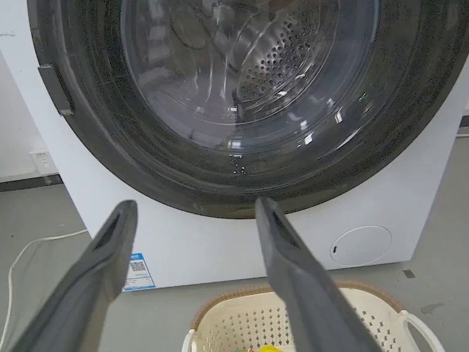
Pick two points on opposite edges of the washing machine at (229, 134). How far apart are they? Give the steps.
Actual size ~ 60.6 cm
Edge pixels: (41, 134), (455, 134)
Size in the image = 455 - 41 = 414 px
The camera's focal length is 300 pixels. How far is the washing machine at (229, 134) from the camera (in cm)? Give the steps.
Depth = focal length * actual size / size in the image = 300 * 60.6 / 414 = 43.9 cm
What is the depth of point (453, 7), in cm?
29.6
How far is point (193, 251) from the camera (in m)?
0.568
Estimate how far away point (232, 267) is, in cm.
59.7
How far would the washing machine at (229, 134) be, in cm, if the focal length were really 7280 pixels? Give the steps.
Depth = focal length * actual size / size in the image = 7280 * 60.6 / 414 = 1065.6 cm
